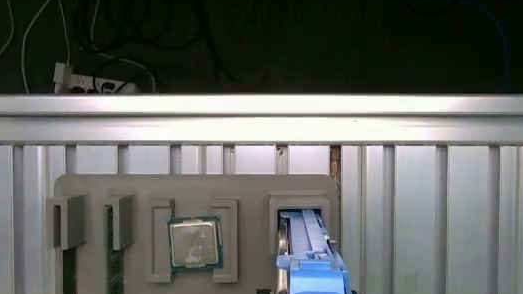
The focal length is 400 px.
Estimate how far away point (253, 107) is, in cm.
29.4
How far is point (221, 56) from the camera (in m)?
1.12
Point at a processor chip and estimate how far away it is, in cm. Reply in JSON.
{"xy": [194, 237], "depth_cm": 27.5}
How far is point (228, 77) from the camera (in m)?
1.12
